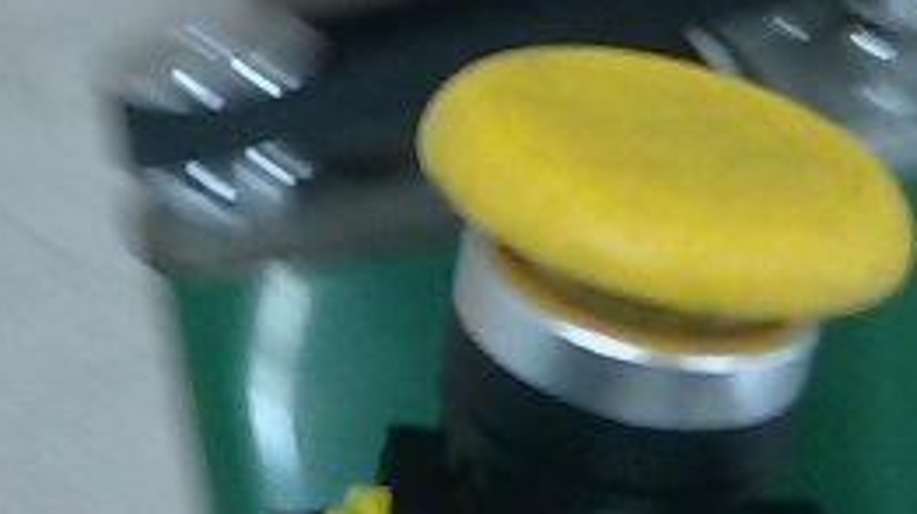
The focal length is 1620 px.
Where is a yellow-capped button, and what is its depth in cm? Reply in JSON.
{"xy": [673, 190], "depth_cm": 13.9}
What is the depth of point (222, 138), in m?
0.203
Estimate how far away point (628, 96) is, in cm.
15.4
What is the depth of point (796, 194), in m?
0.143
